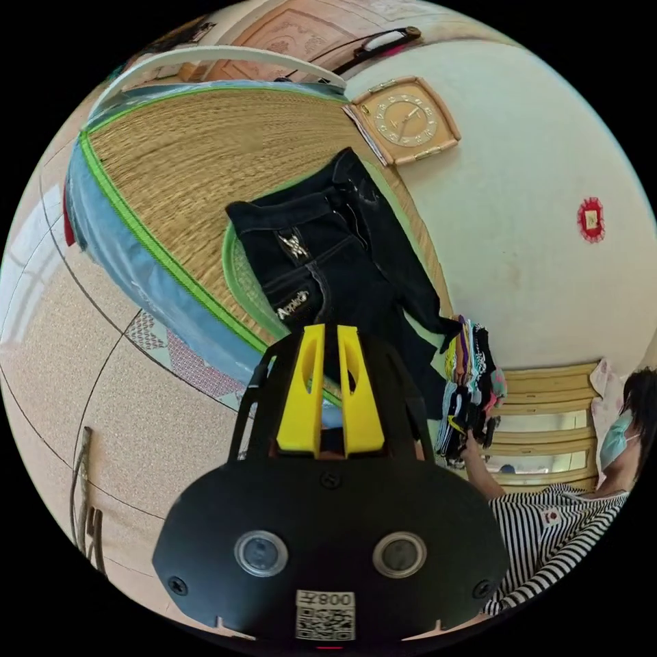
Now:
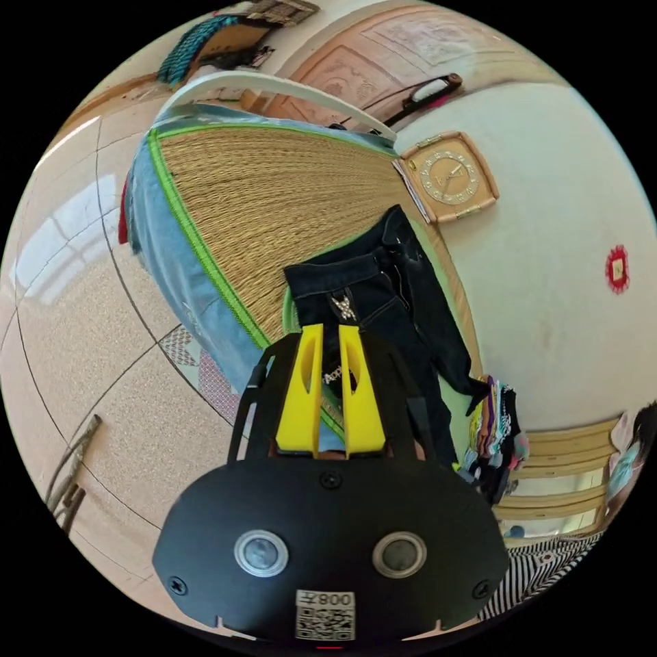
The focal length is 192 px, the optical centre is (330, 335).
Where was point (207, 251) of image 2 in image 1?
[138, 220]
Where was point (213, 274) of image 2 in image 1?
[146, 240]
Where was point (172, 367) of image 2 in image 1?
[143, 354]
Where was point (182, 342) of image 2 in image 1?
[146, 326]
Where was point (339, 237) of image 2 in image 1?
[280, 181]
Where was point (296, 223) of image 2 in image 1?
[230, 174]
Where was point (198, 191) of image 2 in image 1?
[126, 167]
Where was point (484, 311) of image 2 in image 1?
[450, 252]
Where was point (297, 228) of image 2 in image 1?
[231, 179]
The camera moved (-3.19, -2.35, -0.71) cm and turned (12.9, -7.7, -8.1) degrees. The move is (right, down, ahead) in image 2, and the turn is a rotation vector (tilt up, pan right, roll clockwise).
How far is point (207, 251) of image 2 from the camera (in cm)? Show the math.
Same point in image 1: (138, 220)
Lens distortion: too large to triangulate
Estimated depth: about 18.0 cm
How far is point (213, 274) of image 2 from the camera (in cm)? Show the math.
Same point in image 1: (146, 240)
Lens distortion: too large to triangulate
Estimated depth: about 18.4 cm
